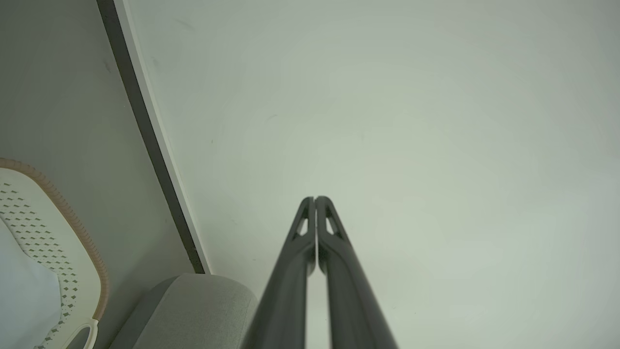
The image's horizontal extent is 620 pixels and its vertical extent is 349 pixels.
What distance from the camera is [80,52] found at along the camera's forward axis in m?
0.464

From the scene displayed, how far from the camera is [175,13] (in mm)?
497

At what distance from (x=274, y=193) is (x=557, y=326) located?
1.492 meters

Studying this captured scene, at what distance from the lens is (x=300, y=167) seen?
68.6 centimetres

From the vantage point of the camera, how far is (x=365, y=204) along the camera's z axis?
74.2 cm

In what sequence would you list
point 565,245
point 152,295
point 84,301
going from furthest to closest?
point 565,245
point 152,295
point 84,301

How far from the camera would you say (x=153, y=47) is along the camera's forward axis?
1.756 ft

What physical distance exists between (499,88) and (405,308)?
0.905m

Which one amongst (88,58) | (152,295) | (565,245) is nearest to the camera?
(88,58)

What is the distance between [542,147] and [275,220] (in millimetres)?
795

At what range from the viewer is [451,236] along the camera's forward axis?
791 mm

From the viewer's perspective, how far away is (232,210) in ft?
2.564

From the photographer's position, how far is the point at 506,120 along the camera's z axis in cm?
58.0

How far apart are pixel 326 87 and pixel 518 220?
0.737m

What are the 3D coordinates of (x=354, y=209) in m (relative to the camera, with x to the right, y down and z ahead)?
(0.141, 0.075, 0.754)

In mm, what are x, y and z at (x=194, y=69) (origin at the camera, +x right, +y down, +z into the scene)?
(-278, -281, 557)

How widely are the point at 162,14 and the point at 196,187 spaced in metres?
0.458

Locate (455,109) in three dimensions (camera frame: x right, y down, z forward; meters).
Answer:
(0.361, -0.189, 0.579)

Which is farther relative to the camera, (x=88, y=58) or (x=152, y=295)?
(x=152, y=295)

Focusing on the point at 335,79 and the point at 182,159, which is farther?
the point at 182,159

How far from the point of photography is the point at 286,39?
1.698 ft

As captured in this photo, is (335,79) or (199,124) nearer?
(335,79)

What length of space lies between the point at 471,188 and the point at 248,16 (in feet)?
2.431
